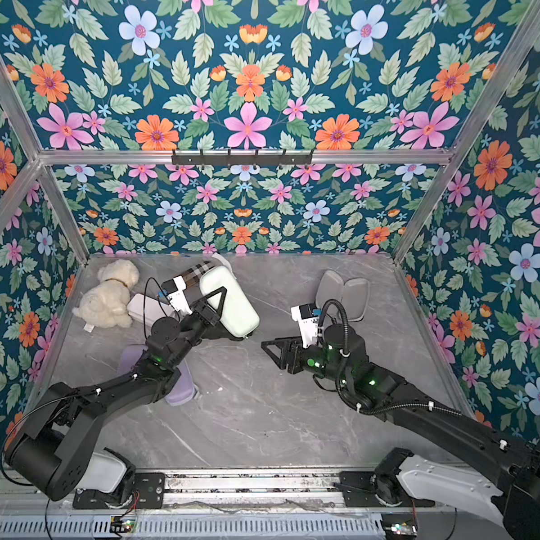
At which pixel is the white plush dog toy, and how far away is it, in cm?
(103, 303), 98.1 cm
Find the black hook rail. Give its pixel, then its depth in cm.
(257, 159), 94.3 cm
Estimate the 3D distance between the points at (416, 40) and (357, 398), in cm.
79.5
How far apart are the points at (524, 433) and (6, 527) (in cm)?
118.5
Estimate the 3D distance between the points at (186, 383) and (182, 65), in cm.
79.3
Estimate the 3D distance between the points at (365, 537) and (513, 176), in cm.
88.5
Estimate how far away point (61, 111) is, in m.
0.866
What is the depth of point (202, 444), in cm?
82.4
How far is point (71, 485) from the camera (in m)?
0.453
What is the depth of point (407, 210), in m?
1.116
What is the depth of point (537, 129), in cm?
72.3
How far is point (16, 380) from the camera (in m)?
0.901
